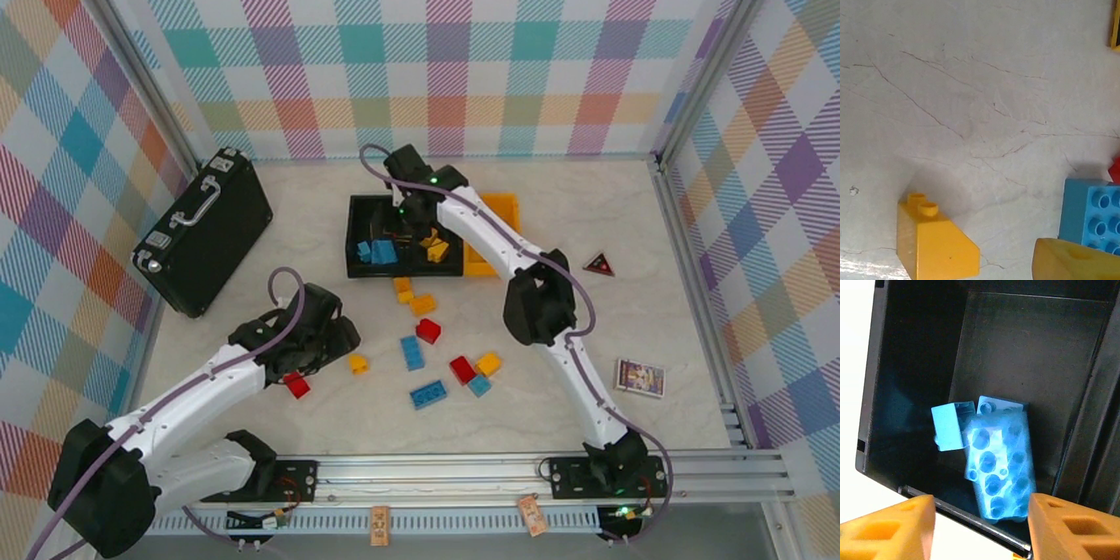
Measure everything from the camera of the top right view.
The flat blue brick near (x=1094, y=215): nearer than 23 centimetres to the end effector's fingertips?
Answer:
yep
